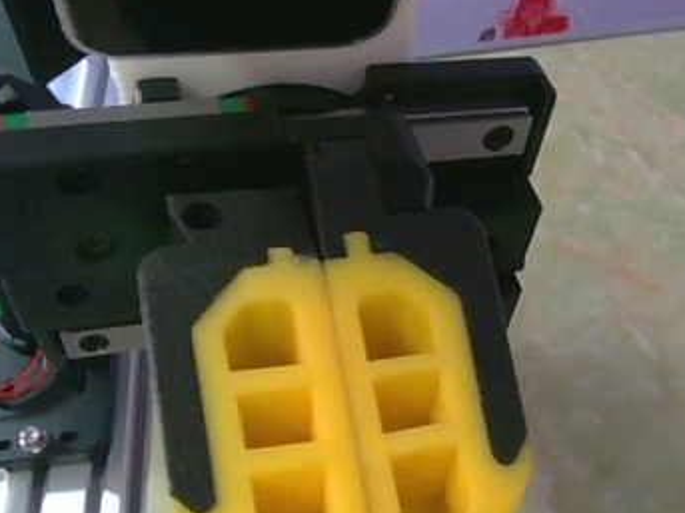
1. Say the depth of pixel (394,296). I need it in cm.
11.5 cm.
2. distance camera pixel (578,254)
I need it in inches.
18.5 in.
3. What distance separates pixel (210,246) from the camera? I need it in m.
0.116 m.
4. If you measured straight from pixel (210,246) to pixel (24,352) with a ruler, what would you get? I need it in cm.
35.8 cm.
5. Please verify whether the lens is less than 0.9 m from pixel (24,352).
Yes.
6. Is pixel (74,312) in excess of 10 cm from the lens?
Yes.
